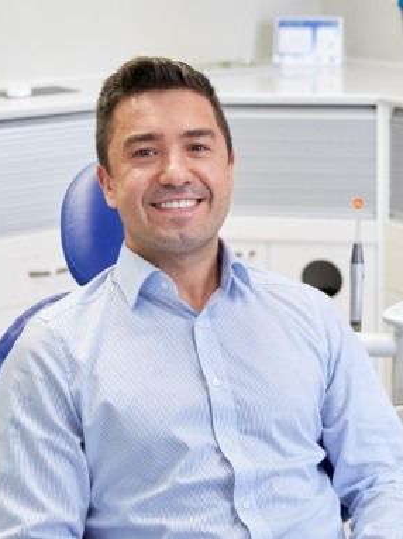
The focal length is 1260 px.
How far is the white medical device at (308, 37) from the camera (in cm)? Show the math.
Endpoints: (272, 40), (344, 40)
Real span ≈ 21.9 cm
Span in pixels = 344 - 272 = 72 px
Distance = focal length * real span / span in pixels = 1260 * 21.9 / 72 = 383.2 cm
